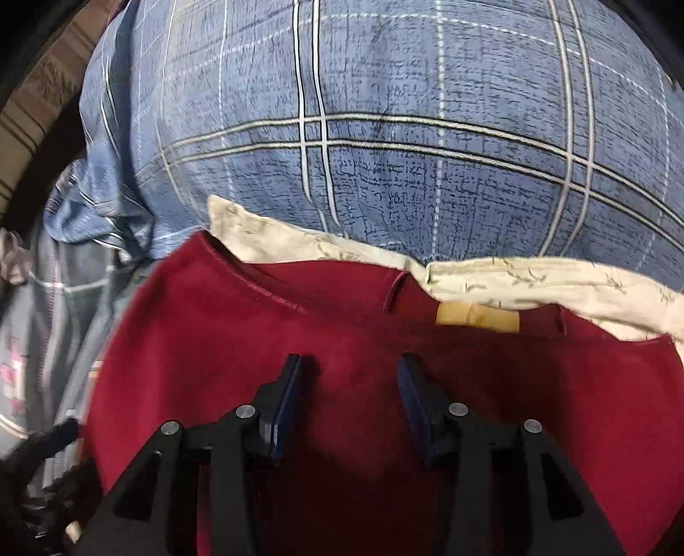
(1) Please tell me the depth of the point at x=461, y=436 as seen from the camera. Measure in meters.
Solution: The point at x=461, y=436 sits about 0.062 m away.
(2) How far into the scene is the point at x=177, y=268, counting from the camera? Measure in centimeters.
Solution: 12.3 cm or so.
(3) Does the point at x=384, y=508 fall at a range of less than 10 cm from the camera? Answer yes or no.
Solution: Yes.
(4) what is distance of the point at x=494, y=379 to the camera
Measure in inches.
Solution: That's 3.4 in.
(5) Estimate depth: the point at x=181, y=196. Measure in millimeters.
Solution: 196 mm or so.
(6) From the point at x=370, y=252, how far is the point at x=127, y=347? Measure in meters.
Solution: Just about 0.152 m.
